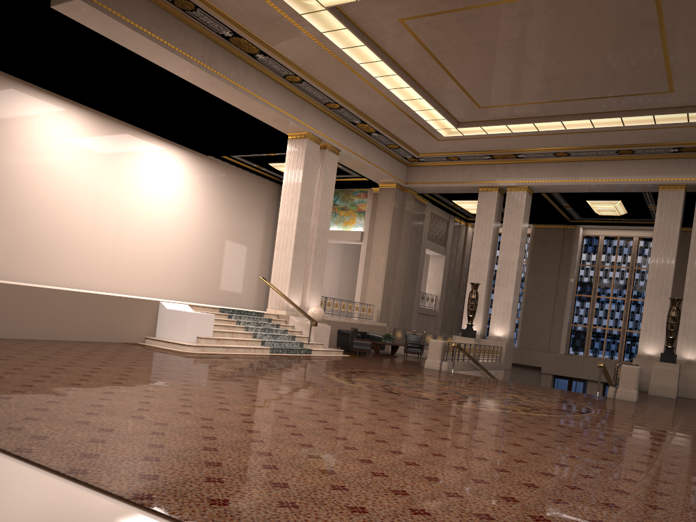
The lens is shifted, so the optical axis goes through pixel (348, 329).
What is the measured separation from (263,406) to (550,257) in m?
22.7

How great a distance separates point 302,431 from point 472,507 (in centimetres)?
214

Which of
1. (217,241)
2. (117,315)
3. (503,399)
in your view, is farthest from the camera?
(217,241)

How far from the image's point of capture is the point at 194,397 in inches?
262

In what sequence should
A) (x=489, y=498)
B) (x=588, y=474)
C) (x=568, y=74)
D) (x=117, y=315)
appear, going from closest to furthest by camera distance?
(x=489, y=498), (x=588, y=474), (x=117, y=315), (x=568, y=74)

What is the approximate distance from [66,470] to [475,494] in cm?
260

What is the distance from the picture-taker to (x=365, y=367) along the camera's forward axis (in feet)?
46.2

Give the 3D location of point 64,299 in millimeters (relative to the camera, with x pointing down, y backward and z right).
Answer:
(-579, -11432, -5417)

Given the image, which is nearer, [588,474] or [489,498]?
[489,498]

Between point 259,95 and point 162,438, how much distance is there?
1292 centimetres

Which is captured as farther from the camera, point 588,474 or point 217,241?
point 217,241

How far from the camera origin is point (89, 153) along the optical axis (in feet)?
58.7

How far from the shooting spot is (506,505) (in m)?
3.91

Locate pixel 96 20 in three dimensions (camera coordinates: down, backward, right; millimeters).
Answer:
(-6134, -11861, -4975)

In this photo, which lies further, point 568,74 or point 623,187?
point 623,187

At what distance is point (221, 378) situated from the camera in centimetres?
862

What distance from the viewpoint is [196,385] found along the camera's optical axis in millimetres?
7630

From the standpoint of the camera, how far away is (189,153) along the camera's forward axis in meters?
21.1

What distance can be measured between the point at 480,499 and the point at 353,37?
12105 mm

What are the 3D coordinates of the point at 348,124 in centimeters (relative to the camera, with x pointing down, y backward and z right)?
(-651, -1901, 1)

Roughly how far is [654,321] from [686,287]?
135 centimetres

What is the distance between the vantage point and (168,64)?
44.9ft

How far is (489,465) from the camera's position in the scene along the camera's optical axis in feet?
16.5
